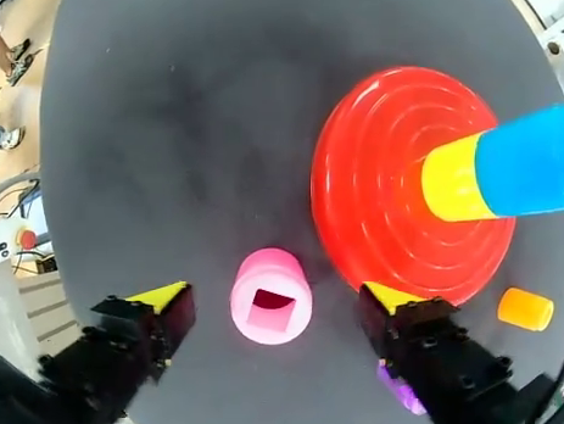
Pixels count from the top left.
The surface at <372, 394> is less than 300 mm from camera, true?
yes

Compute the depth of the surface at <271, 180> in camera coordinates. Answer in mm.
About 156 mm from the camera.

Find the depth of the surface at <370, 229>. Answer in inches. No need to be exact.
Roughly 5 in from the viewpoint.

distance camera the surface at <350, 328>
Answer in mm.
I'd say 156 mm.

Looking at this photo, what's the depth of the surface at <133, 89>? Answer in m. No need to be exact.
Maybe 0.15 m.

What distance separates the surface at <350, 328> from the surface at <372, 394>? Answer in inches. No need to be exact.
roughly 3 in

